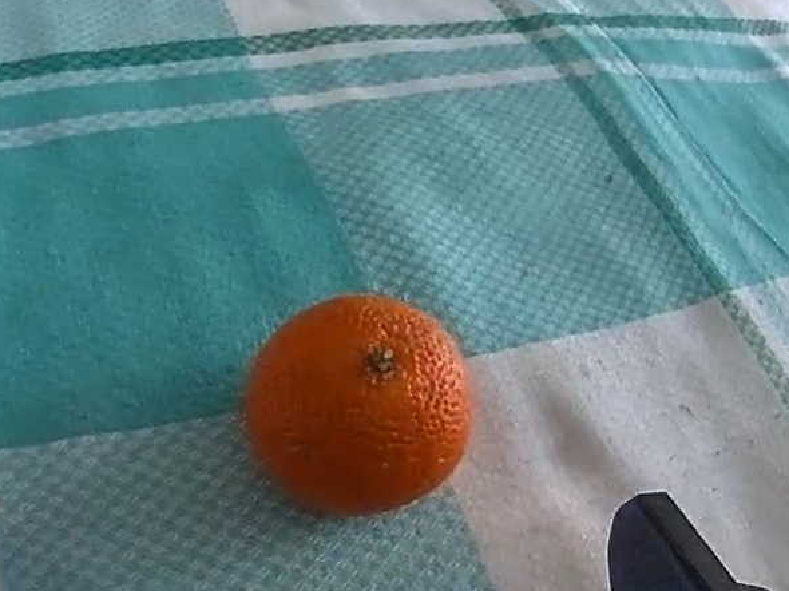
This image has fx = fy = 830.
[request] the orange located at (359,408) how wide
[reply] 0.033m.
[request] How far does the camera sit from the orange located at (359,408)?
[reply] 0.113m.
